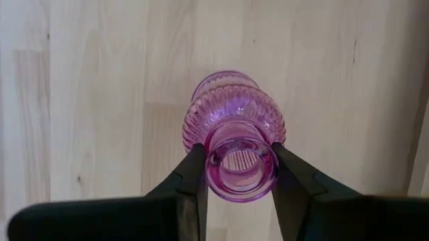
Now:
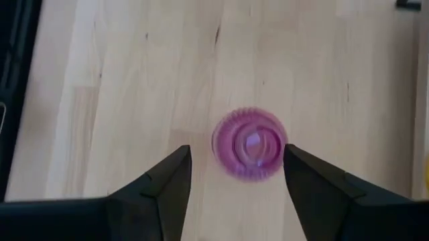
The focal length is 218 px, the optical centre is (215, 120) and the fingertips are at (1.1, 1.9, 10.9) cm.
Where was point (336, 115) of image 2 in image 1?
[339, 79]
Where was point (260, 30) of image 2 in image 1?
out of view
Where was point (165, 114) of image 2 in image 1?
[136, 83]
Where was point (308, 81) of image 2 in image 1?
[307, 38]
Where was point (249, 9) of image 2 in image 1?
out of view
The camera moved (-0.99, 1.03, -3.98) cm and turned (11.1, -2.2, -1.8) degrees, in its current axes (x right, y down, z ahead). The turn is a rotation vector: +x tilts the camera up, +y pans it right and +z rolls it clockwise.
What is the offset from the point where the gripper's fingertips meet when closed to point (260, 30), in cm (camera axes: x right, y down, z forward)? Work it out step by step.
Same point in image 1: out of view, so can't triangulate
Depth ~ 27.0 cm
Right of the camera = (x - centre x) * depth / focal length = (260 - 215) * 27.0 / 218 = 5.6 cm
Down from the camera = (y - centre y) * depth / focal length = (30 - 120) * 27.0 / 218 = -11.1 cm
Offset = (right, down, depth) - fingertips = (5.6, -11.1, 27.0) - (1.1, 1.9, 10.9) = (4.5, -13.0, 16.1) cm
Is that point where the fingertips would close? no
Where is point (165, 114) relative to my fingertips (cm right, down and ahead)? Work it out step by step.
Same point in image 1: (136, 83)
Lens distortion: small
Without the rotation = (136, 83) rotated by (-11.1, 2.2, 1.8) degrees = (147, 124)
Parallax in x = 147 - 165 = -18 px
Pixels from centre = 147 - 215 = -68 px
Depth = (focal length * move right - pixels from centre * move ahead) / parallax = (218 * (-0.99) - (-68) * (-3.98)) / (-18) = (-215.82 - 270.64) / (-18) = -486.46 / (-18) = 27.0 cm
Right of the camera = (x - centre x) * depth / focal length = (165 - 215) * 27.0 / 218 = -6.2 cm
Down from the camera = (y - centre y) * depth / focal length = (114 - 120) * 27.0 / 218 = -0.7 cm
Offset = (right, down, depth) - fingertips = (-6.2, -0.7, 27.0) - (1.1, 1.9, 10.9) = (-7.3, -2.6, 16.1) cm
Is that point where the fingertips would close? no
